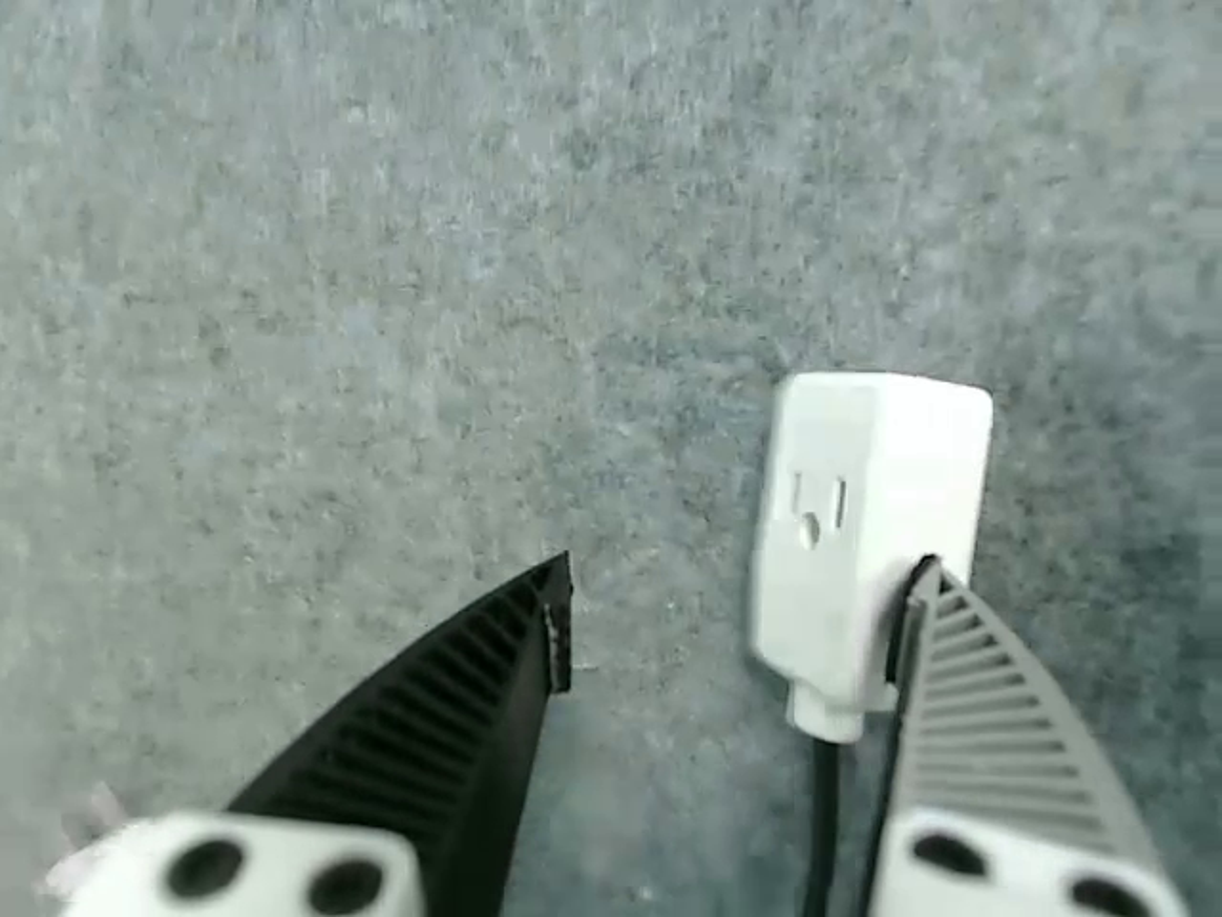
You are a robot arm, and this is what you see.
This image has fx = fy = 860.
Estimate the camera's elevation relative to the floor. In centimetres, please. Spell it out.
Fifteen centimetres.
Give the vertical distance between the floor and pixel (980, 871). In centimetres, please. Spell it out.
Seven centimetres.
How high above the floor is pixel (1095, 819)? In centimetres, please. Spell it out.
Seven centimetres.
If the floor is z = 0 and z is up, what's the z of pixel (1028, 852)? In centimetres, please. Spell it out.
Seven centimetres.
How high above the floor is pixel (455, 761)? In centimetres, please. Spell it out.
Eight centimetres.
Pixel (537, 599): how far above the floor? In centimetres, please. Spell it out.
Five centimetres.
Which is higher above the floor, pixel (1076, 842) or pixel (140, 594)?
Pixel (1076, 842).
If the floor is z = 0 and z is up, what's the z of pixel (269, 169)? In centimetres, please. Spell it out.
Zero centimetres.
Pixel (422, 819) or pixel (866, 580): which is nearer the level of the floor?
Pixel (866, 580).
